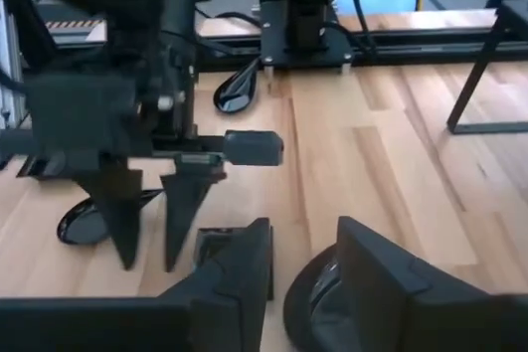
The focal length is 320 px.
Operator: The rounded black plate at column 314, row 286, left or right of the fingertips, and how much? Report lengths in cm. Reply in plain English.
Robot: In the left-right direction, the rounded black plate at column 314, row 286 is displaced from the claw by 1.7 cm to the right.
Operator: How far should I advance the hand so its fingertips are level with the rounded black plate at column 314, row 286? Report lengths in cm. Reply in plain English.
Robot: The rounded black plate at column 314, row 286 lies ahead of the gripper tips, along the gripper axis, by 9.0 cm.
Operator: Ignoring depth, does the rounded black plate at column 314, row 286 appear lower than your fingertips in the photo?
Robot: Yes.
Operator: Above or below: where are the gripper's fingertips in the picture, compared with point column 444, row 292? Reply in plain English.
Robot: The gripper's fingertips appear above point column 444, row 292 in the picture.
